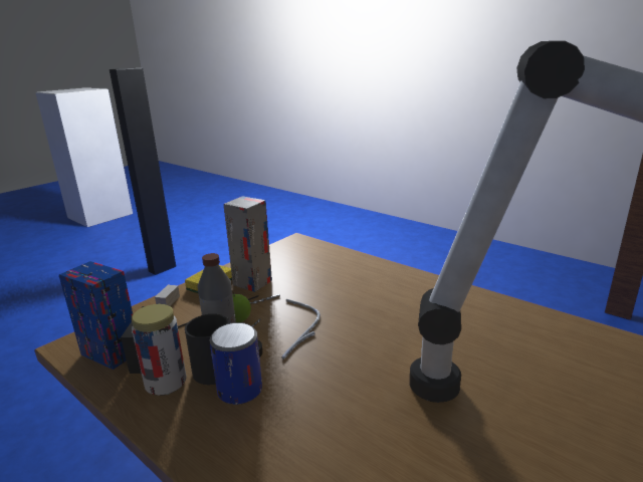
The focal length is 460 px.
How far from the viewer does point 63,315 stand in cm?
235.9

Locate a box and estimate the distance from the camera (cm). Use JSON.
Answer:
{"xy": [248, 242], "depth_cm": 103.4}

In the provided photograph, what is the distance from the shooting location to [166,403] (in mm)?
750

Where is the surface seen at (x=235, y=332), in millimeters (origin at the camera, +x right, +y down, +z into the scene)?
(-136, 145, 734)

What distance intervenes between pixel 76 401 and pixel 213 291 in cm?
131.7

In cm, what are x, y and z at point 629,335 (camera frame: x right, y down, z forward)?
(58.3, 18.0, 88.0)

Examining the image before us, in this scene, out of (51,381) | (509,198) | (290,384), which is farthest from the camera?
(51,381)

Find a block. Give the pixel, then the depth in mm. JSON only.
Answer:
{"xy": [168, 295], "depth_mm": 1024}

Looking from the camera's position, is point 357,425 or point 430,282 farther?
point 430,282

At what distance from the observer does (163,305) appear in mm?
761

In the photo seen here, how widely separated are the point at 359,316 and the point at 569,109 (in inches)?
87.77

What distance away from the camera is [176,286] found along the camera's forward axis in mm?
1058

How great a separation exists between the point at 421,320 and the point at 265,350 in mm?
325

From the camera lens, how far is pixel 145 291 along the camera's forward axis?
256.9cm

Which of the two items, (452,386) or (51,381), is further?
(51,381)

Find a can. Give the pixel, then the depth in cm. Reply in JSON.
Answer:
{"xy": [236, 363], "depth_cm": 70.7}

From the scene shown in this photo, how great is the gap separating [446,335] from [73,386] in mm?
629

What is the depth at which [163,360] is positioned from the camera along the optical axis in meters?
0.738

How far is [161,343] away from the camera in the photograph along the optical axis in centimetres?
72.7

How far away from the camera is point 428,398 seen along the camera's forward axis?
2.394ft
